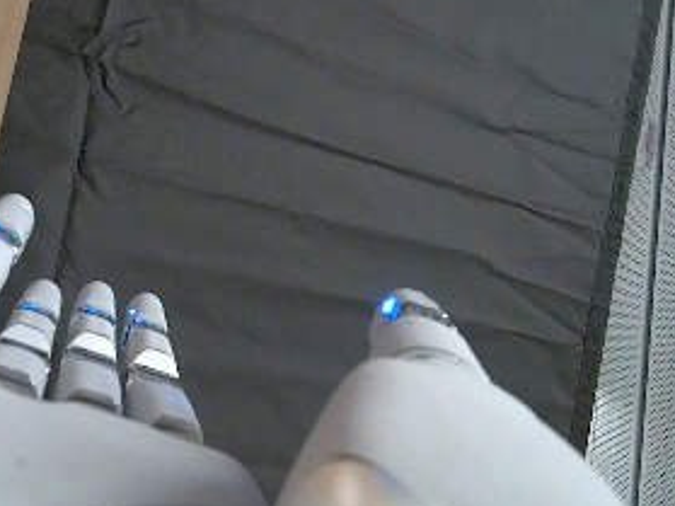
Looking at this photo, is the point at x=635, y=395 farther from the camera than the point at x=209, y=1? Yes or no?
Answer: yes
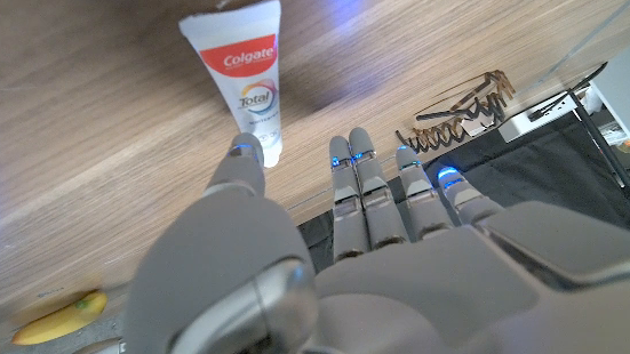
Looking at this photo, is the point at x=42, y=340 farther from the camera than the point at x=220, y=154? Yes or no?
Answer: yes
